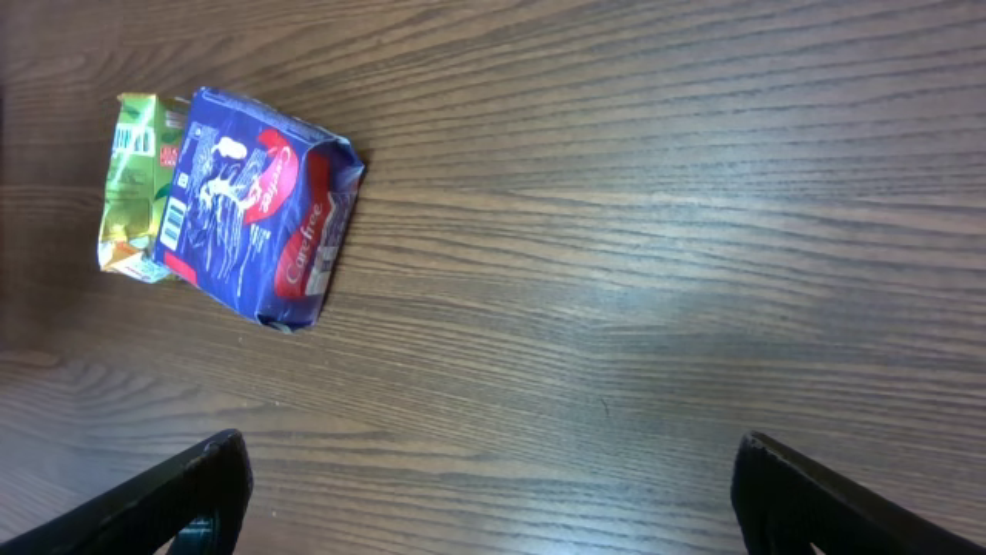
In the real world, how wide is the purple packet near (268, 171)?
0.118 meters.
